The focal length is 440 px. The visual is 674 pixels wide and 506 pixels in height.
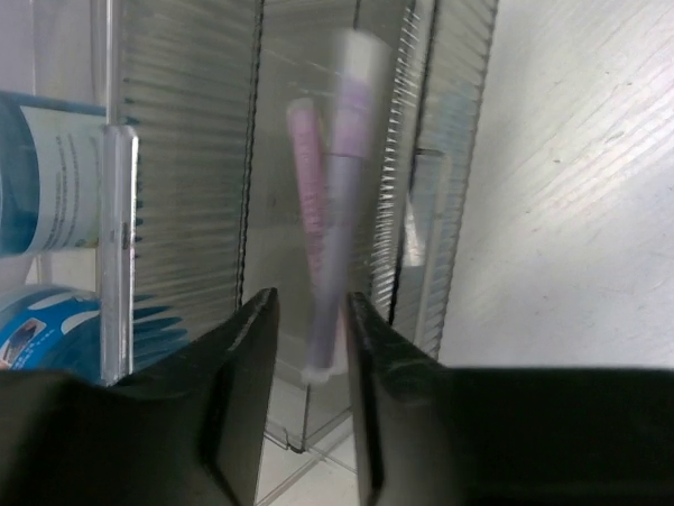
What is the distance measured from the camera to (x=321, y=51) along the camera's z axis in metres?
0.227

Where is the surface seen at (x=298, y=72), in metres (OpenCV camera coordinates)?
(-0.020, -0.094, 0.227)

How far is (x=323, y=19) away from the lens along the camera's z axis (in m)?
0.227

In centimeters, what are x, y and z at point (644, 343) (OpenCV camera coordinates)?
(12.9, 3.8, 18.6)

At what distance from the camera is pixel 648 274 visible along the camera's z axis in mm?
182

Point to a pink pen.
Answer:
(304,180)

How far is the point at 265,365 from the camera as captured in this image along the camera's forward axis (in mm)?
117

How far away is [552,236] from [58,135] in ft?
0.689

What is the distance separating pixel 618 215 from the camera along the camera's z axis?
18.6cm

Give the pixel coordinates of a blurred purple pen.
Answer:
[341,180]

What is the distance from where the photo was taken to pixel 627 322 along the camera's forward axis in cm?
18.8

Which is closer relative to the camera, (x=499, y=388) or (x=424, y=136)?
(x=499, y=388)

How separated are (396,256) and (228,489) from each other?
0.521ft

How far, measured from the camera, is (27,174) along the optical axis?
6.04 inches

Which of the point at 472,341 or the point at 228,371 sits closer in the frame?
the point at 228,371

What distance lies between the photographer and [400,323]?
234 millimetres

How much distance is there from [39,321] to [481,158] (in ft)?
0.658

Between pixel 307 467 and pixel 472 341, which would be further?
pixel 307 467

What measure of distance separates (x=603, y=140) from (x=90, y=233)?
21.7 centimetres
